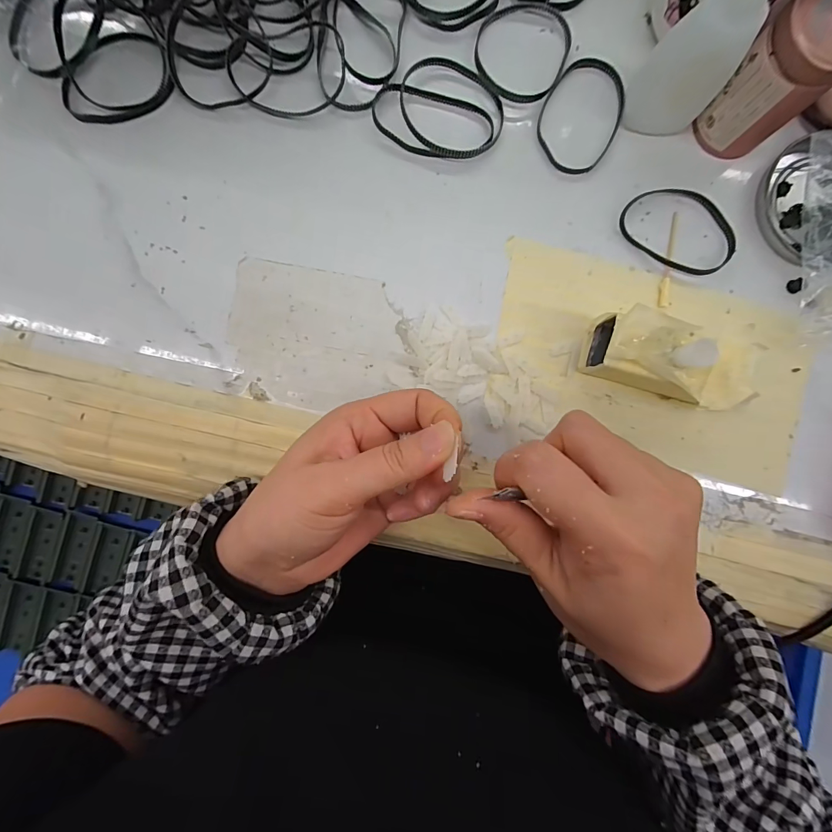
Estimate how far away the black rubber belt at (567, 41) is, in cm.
23.6
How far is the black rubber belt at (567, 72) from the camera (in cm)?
23.9
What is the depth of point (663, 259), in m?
0.238
